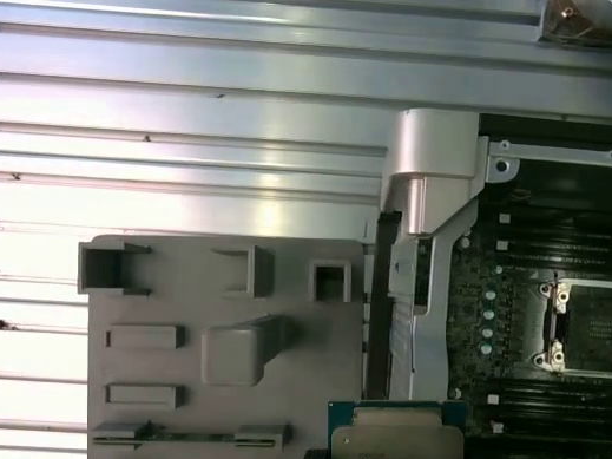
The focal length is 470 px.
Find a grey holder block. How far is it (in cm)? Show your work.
Position in the image: (127, 395)
Edges: (106, 395), (182, 398)
Size in the image = √((182 − 106)² + (398 − 395)²) = 76 px
Physical size ≈ 5.8 cm
Depth = focal length × physical size / size in the image = 470 × 5.8 / 76 = 35.9 cm
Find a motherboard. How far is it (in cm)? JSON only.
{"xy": [597, 342], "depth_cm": 36.4}
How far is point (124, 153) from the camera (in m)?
0.376
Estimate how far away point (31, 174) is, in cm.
37.5
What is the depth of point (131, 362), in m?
0.367
